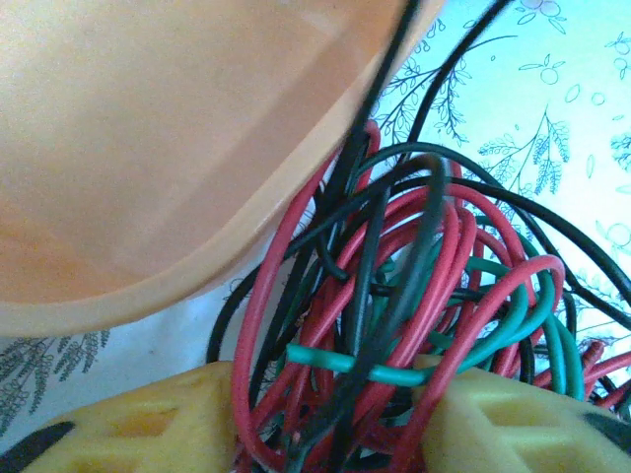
Input: What distance separates point [170, 313] from the camera?
Output: 13.0 cm
Input: For point [412, 374] and point [292, 316], which is farther from the camera?
Output: point [292, 316]
Input: How far away does point [357, 56] sit from the point where this was shot?
Output: 15.7 cm
Input: Compute the depth of point [67, 83] in camera coordinates.
Output: 14.7 cm
Input: Given 20 cm, is point [24, 314] nearer the camera than that?
Output: yes
Input: In this picture, how far from the camera is point [477, 263]?
Output: 10.4 cm
Input: What's the 3D distance point [24, 314] to point [67, 83]?
Output: 12.0 cm
